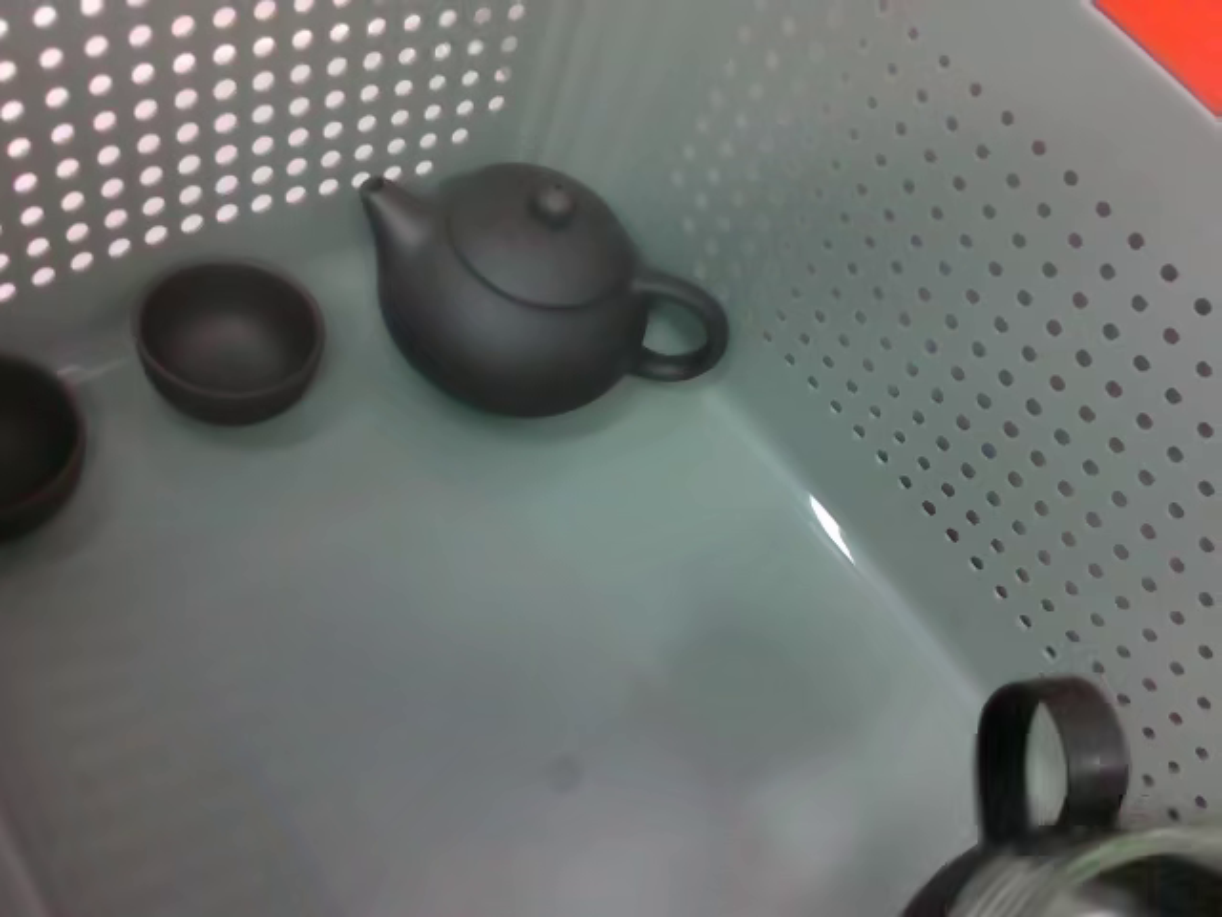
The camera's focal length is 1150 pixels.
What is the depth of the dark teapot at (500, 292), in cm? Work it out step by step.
Physical span ≈ 8.5 cm
Opposite edges: (381, 305), (663, 275)
Span in the image = √((663 - 381)² + (305 - 275)²) = 284 px
Distance = focal length × physical span / span in the image = 1150 × 8.5 / 284 = 34.4 cm
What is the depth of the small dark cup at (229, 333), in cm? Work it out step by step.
Physical span ≈ 4.5 cm
Opposite edges: (229, 262), (229, 425)
Span in the image = 425 - 262 = 163 px
Distance = focal length × physical span / span in the image = 1150 × 4.5 / 163 = 31.7 cm
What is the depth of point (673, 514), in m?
0.351
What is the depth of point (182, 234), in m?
0.309
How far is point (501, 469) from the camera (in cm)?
34.1
